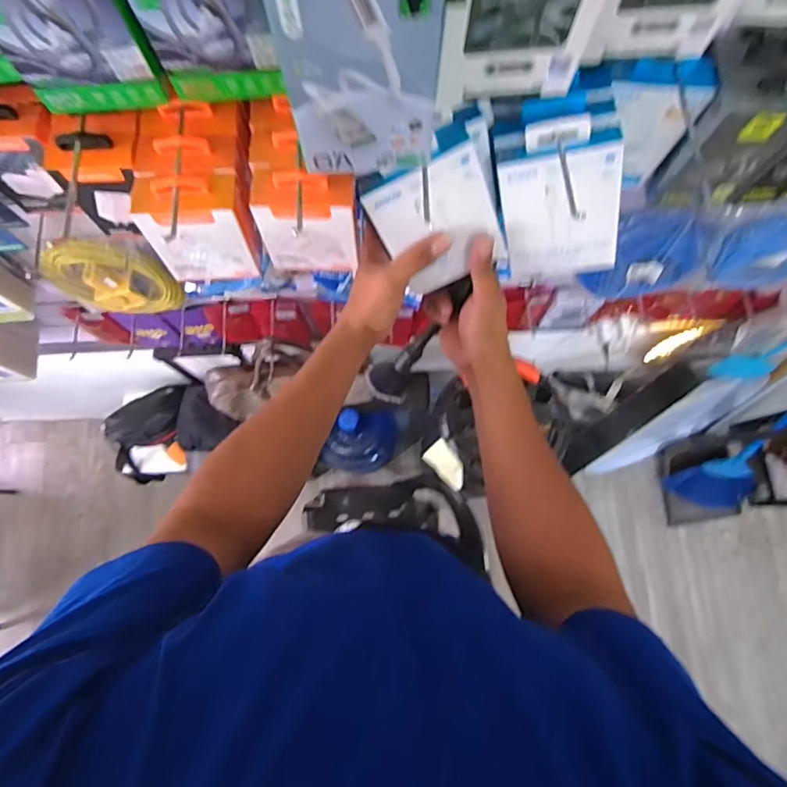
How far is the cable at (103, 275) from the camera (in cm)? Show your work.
Edge pixels: (40, 272), (180, 283)
Physical size ≈ 21.3 cm
Apparent size = sqrt((180 - 40)^2 + (283 - 272)^2) = 140 px
Focal length ≈ 510 px
Distance = focal length * physical size / apparent size = 510 * 21.3 / 140 = 77.6 cm
